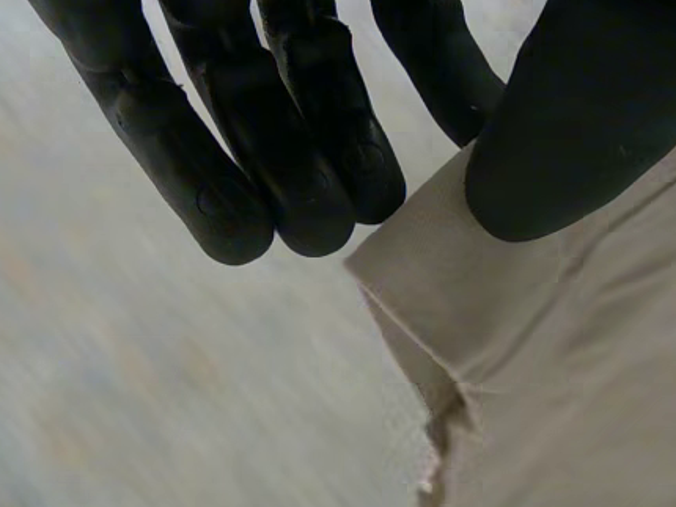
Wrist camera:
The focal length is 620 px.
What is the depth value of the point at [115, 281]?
63.1 centimeters
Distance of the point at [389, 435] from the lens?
62.4 centimeters
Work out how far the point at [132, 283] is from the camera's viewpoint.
63.1 centimeters
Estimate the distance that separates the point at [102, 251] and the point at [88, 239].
1.9 centimeters
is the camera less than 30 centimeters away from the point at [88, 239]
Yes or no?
no
